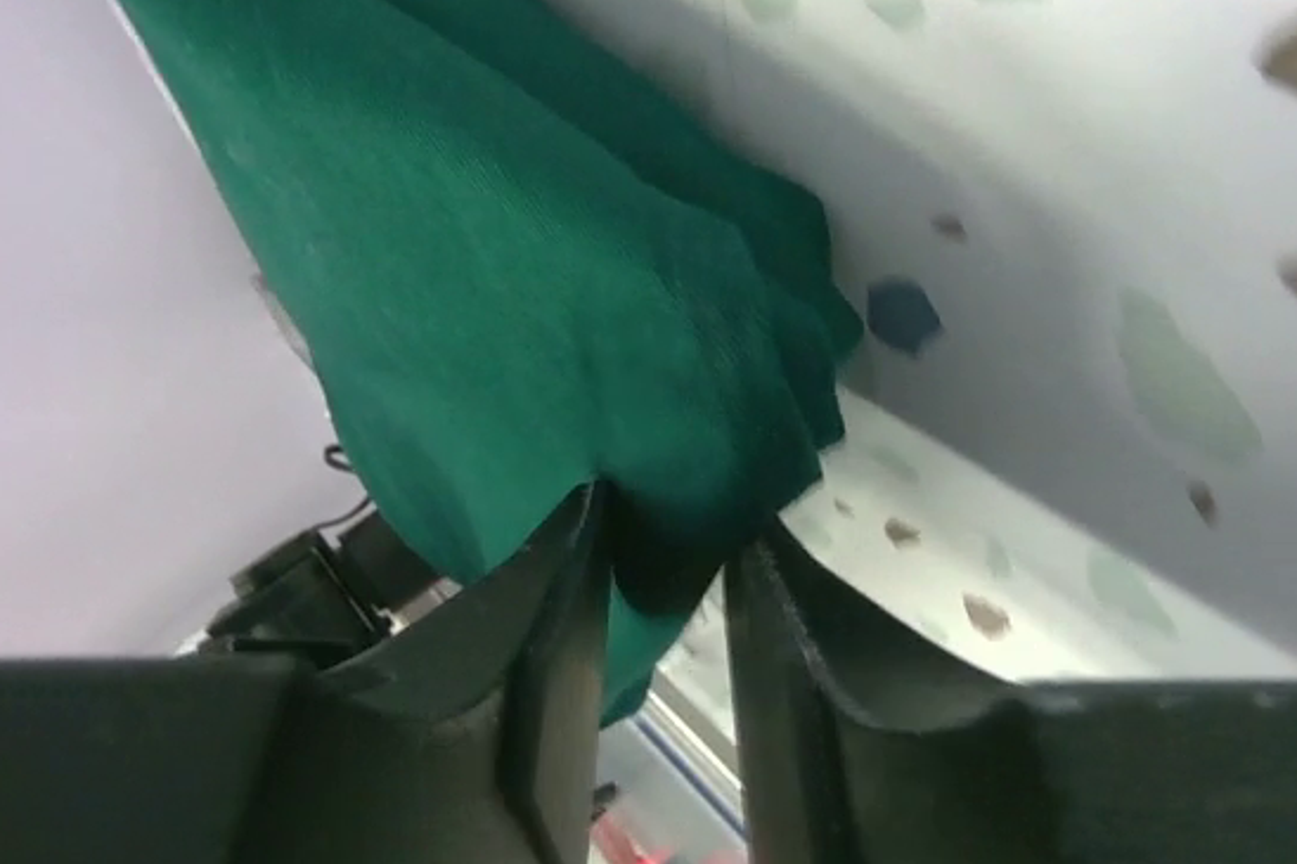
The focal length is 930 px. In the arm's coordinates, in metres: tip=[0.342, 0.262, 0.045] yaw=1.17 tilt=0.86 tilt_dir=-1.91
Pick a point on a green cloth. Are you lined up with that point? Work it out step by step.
Green cloth: pixel (547, 294)
Where the gripper would land, going straight down: (665, 503)
Error right in the picture ≈ -0.023 m
Error up in the picture ≈ 0.031 m
Picture right, in the arm's axes = (cos(yaw), sin(yaw)) = (cos(1.17), sin(1.17)) = (0.390, 0.921)
Picture up, in the arm's axes = (-sin(yaw), cos(yaw)) = (-0.921, 0.390)
Move = error right × picture right + error up × picture up = -0.023 × (0.390, 0.921) + 0.031 × (-0.921, 0.390) = (-0.038, -0.009) m
New position = tip + move = (0.342, 0.262) + (-0.038, -0.009) = (0.304, 0.253) m
Distance to move = √((-0.038)² + (-0.009)²) = 0.039 m
Lined up (within 0.02 m)? 0.039 ≥ 0.02, so no
